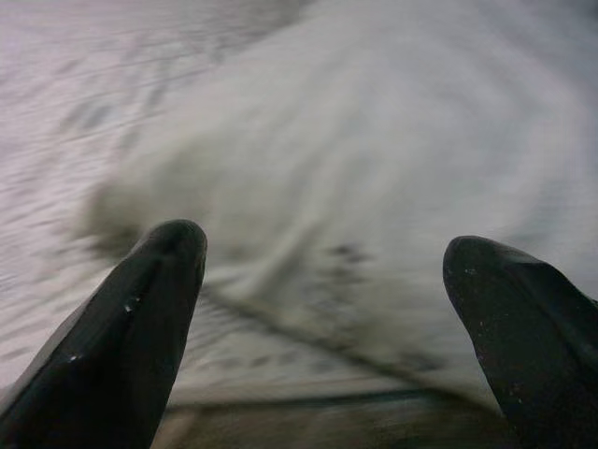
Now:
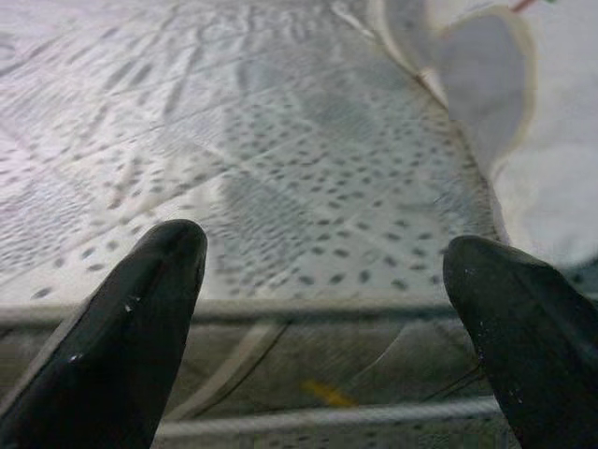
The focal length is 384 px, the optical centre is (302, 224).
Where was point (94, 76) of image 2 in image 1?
[49, 118]
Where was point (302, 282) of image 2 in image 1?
[221, 367]
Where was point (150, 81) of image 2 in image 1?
[106, 126]
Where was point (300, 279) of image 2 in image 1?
[220, 363]
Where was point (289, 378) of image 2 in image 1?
out of view
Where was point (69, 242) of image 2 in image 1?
out of view
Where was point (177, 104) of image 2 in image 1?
[128, 154]
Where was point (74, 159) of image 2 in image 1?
[13, 220]
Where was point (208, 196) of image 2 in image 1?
hidden
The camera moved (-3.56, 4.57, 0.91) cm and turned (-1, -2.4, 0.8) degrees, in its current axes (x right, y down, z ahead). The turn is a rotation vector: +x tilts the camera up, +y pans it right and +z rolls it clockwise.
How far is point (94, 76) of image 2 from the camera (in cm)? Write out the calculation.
Same point in image 1: (49, 118)
Lens distortion: small
Without the rotation = (49, 118) rotated by (1, 2.4, -0.8) degrees = (69, 117)
Shift in y = 117 − 76 = 41 px
Pixels from centre = 117 − 224 = -107 px
Depth = (focal length × move down − pixels from centre × move ahead) ÷ shift = (384 × 4.57 − (-107) × 0.91) ÷ 41 = (1754.88 − (-97.37)) ÷ 41 = 1852.25 ÷ 41 = 45.2 cm
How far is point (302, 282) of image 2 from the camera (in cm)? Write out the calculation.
Same point in image 1: (221, 367)
Lens distortion: small
Without the rotation = (221, 367) rotated by (1, 2.4, -0.8) degrees = (240, 359)
Shift in y = 359 − 282 = 77 px
Pixels from centre = 359 − 224 = 135 px
Depth = (focal length × move down − pixels from centre × move ahead) ÷ shift = (384 × 4.57 − 135 × 0.91) ÷ 77 = (1754.88 − 122.85) ÷ 77 = 1632.03 ÷ 77 = 21.2 cm
